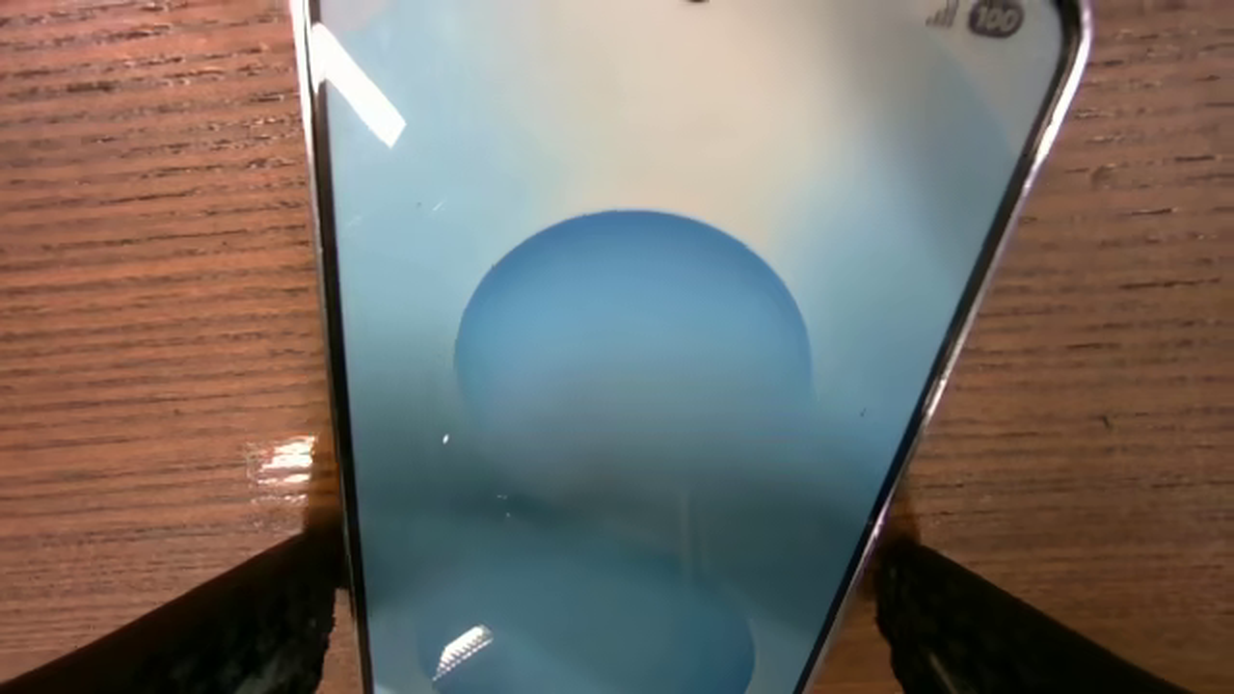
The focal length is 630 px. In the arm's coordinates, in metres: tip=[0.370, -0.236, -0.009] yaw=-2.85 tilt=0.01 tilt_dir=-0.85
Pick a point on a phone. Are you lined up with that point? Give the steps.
Phone: at (670, 199)
Spot straight below the gripper: (611, 570)
Error right in the picture ≈ 0.007 m
Error up in the picture ≈ 0.057 m
Picture right, in the arm's axes = (cos(yaw), sin(yaw)) = (cos(-2.85), sin(-2.85)) = (-0.958, -0.287)
Picture up, in the arm's axes = (-sin(yaw), cos(yaw)) = (0.287, -0.958)
Move = error right · picture right + error up · picture up = 0.007 · (-0.958, -0.287) + 0.057 · (0.287, -0.958) = (0.010, -0.057) m
New position = tip + move = (0.370, -0.236) + (0.010, -0.057) = (0.380, -0.293) m
Distance to move = √(0.010² + (-0.057)²) = 0.058 m
Lined up (within 0.02 m)? 0.058 ≥ 0.02, so no
